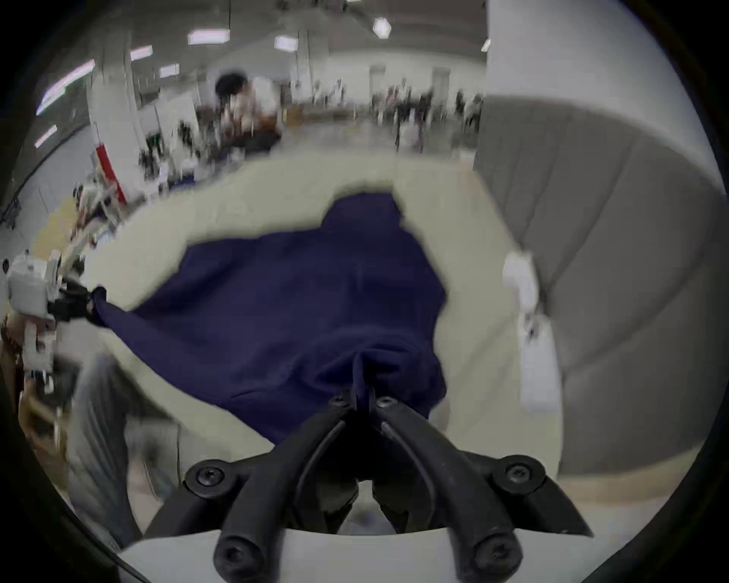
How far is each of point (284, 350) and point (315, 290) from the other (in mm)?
93

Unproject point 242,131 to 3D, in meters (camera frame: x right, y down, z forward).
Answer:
(-0.877, -1.155, 1.104)

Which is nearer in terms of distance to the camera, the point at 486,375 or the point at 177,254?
the point at 486,375

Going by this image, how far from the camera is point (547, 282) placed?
298 mm

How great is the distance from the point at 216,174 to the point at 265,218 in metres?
0.731

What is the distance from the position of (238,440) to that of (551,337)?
471mm

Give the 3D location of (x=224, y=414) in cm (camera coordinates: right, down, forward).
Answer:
(-17.6, 15.4, 20.7)

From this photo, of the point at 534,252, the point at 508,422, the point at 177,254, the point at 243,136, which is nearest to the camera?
the point at 508,422

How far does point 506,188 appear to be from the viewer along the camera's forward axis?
1.537 ft

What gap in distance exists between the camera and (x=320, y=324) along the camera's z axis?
9.74 inches

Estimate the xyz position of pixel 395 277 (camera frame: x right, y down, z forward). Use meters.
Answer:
(0.045, -0.022, 0.310)

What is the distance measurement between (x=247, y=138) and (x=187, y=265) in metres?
1.314

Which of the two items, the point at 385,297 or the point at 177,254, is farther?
the point at 177,254

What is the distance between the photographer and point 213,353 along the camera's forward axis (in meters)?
0.224

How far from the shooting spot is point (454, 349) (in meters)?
0.269

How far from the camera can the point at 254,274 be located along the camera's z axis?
0.311m

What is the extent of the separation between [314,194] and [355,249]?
0.312m

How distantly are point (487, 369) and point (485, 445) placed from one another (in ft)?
0.332

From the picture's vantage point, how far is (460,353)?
0.265 meters

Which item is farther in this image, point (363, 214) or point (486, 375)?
point (363, 214)

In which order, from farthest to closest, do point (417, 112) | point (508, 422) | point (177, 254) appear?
point (417, 112)
point (177, 254)
point (508, 422)

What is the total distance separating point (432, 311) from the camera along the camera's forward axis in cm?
29.7

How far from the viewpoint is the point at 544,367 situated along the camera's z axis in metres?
0.233
